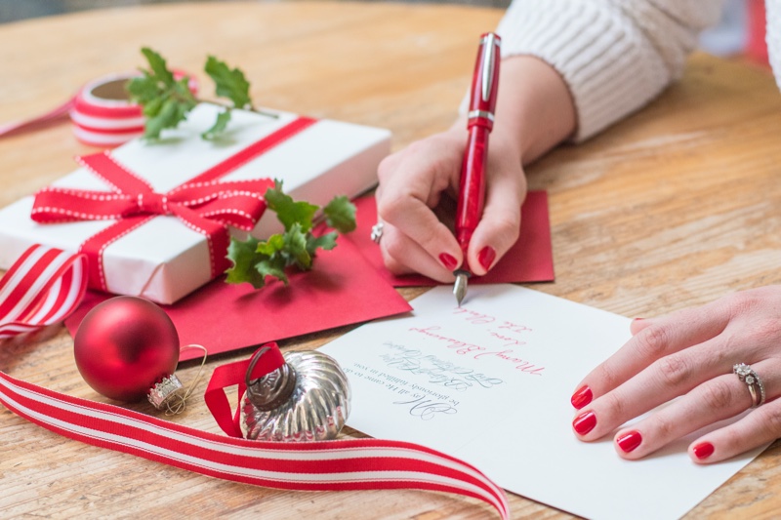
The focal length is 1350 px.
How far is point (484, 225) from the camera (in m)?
0.642
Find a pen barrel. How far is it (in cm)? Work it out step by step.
Location: (472, 185)
Endpoints: (465, 257), (479, 125)
Size in the image = sqrt((479 - 465)^2 + (257 - 125)^2) = 133 px
Actual size: about 6.4 cm
Distance from the camera = focal length * actual size / size in the image = 1350 * 6.4 / 133 = 65.0 cm
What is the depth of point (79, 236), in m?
0.651
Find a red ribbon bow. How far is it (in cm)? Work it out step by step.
Location: (178, 203)
Endpoints: (35, 220), (271, 183)
Size in the image = sqrt((271 - 35)^2 + (220 - 183)^2) = 239 px
Actual size: about 11.8 cm
Distance from the camera = focal length * actual size / size in the image = 1350 * 11.8 / 239 = 66.7 cm
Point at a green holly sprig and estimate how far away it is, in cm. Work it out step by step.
Location: (288, 241)
Endpoints: (226, 278), (349, 201)
Size in the image = sqrt((349 - 226)^2 + (278 - 201)^2) = 145 px
Actual size: about 6.9 cm
Distance from the camera = focal length * actual size / size in the image = 1350 * 6.9 / 145 = 64.2 cm
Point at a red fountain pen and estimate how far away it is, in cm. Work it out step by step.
Location: (476, 149)
Endpoints: (459, 305), (490, 32)
Size in the image = sqrt((490 - 459)^2 + (305 - 32)^2) = 275 px
Actual size: about 13.6 cm
Distance from the camera = focal length * actual size / size in the image = 1350 * 13.6 / 275 = 66.8 cm
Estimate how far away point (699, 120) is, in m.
0.797
